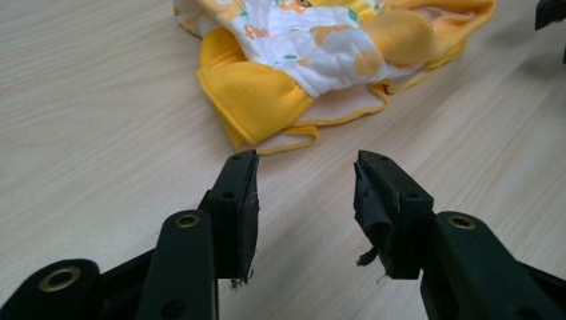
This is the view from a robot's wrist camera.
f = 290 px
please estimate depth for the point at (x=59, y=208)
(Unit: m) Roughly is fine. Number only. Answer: 0.13
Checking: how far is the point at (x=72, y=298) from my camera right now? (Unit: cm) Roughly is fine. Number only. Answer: 5
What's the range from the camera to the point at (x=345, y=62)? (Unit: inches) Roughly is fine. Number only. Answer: 6
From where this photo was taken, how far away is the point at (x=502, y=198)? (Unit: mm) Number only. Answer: 155
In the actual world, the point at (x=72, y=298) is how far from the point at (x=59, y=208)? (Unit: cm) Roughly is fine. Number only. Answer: 10
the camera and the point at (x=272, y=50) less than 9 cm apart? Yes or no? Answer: No.
